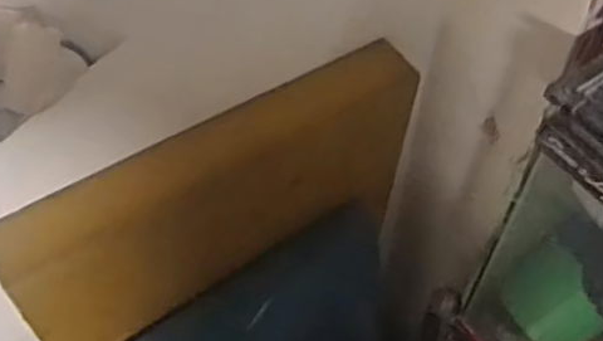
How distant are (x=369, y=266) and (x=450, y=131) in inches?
10.25

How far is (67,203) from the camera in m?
0.72

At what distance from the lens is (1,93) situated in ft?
1.57

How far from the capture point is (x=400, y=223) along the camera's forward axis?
4.494 feet

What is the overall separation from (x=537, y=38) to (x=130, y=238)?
1.634 ft

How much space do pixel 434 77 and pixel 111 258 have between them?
0.53 metres

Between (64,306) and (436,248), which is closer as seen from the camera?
(64,306)

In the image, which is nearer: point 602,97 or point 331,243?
point 602,97

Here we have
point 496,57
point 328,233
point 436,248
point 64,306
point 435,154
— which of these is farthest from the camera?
point 436,248

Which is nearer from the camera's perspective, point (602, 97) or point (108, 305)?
point (602, 97)

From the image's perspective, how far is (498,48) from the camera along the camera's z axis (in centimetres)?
87.5

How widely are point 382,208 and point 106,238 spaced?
475 mm

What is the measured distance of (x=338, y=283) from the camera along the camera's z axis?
111.0 cm

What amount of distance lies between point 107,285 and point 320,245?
337 millimetres

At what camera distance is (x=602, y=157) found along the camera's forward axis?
65.3 cm

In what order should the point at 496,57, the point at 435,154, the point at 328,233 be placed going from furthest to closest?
the point at 435,154
the point at 328,233
the point at 496,57

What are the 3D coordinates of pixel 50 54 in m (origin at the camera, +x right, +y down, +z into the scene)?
(-0.172, -0.079, 0.483)

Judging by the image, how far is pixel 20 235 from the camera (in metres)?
0.71

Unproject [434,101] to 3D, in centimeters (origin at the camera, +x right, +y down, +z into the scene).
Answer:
(20.0, -10.5, 108.4)

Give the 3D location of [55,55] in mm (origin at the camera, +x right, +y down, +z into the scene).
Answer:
(-170, -79, 485)

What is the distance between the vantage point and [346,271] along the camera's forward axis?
3.610 feet

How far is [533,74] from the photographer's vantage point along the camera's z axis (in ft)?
2.77

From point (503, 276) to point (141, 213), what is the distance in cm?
54.8
